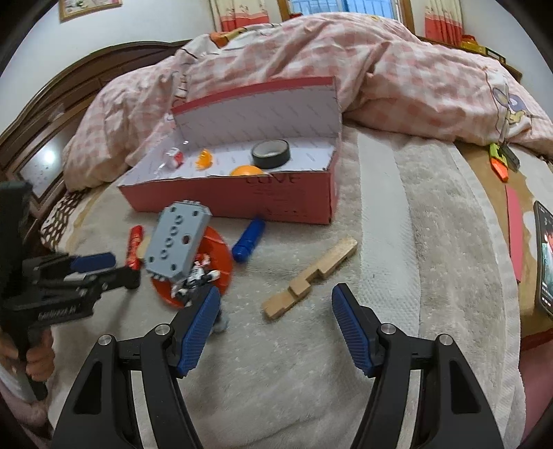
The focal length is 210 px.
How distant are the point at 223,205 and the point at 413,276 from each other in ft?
0.556

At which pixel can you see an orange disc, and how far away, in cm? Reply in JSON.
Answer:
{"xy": [217, 259], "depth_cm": 15.5}

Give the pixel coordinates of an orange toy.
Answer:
[499,164]

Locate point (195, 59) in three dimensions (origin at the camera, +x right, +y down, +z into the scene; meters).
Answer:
(-0.162, -0.342, 0.293)

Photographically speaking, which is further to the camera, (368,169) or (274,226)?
(368,169)

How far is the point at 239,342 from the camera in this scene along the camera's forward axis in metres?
0.127

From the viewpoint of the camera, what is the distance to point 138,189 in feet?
0.702

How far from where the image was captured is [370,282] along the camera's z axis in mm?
134

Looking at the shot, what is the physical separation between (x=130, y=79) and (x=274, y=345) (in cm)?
63.2

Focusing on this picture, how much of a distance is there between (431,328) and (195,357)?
0.455 ft

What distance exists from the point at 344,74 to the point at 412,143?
13.2 centimetres

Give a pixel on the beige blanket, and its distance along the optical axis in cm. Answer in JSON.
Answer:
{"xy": [414, 241], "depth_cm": 14.0}

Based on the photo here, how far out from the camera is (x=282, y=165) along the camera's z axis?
0.241m

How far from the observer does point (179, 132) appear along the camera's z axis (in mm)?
321

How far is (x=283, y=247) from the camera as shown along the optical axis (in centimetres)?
16.8

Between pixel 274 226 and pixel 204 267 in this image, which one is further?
pixel 274 226

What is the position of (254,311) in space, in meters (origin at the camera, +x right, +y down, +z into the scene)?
(-0.016, 0.055, 0.140)

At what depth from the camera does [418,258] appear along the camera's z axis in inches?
5.18

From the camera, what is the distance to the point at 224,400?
102 millimetres

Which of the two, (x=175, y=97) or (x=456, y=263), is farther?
(x=175, y=97)

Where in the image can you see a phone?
(545, 259)

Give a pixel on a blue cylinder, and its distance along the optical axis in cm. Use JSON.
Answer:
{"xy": [249, 239], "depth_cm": 16.5}

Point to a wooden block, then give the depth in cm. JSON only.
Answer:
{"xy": [311, 276], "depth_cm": 13.5}
